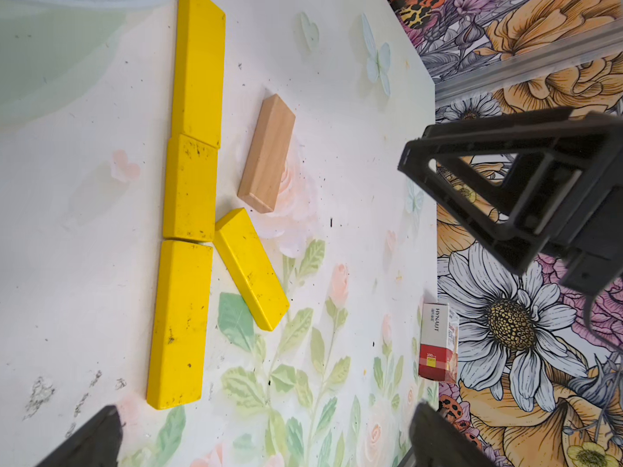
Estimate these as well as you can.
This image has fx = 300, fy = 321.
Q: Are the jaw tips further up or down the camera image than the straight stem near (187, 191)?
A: down
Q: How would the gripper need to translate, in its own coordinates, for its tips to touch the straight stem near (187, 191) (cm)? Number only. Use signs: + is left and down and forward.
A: +4.9, -4.0, +11.2
